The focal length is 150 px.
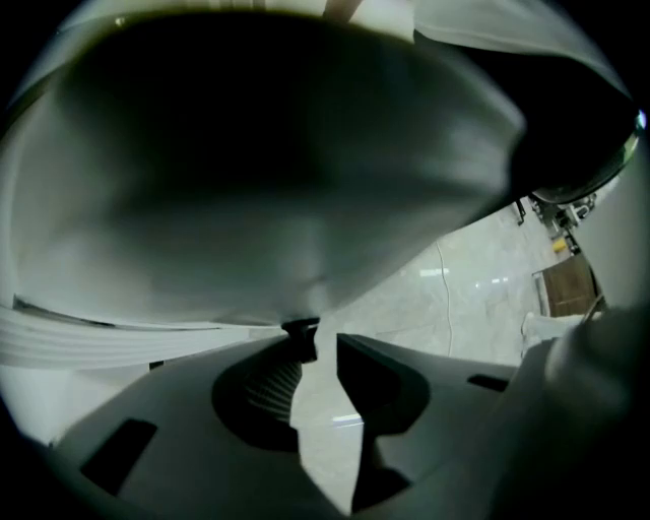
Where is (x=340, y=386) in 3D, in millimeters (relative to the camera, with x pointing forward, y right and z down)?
(531, 72, 534)

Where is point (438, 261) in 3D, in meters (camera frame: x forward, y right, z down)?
(0.799, 0.692, 0.015)

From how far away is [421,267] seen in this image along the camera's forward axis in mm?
771

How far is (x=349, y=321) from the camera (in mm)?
632

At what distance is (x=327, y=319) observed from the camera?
62.7cm

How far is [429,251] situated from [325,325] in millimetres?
736

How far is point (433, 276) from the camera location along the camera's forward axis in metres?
0.759

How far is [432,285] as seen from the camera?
0.739 m

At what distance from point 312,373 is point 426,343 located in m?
0.563

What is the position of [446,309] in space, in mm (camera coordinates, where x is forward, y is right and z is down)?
(696, 682, 280)

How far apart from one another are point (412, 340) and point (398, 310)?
0.554ft

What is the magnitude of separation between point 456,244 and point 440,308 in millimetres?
491

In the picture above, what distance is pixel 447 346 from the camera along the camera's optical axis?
0.617 meters

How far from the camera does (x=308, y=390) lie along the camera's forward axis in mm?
511

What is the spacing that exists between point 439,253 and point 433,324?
43.5cm

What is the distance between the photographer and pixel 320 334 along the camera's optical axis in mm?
602

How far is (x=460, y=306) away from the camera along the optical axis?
703 millimetres
